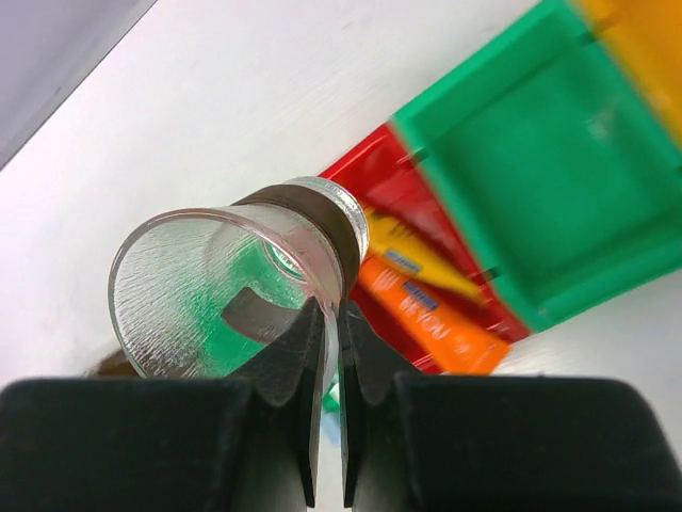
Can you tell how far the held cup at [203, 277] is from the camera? 17.7 centimetres
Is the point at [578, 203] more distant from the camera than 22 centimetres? yes
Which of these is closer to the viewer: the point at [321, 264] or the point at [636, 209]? the point at [321, 264]
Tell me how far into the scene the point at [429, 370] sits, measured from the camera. 32.7 centimetres
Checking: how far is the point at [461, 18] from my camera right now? 32.9 centimetres
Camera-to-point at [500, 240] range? 32.8 centimetres
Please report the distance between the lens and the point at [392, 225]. 34.6 centimetres
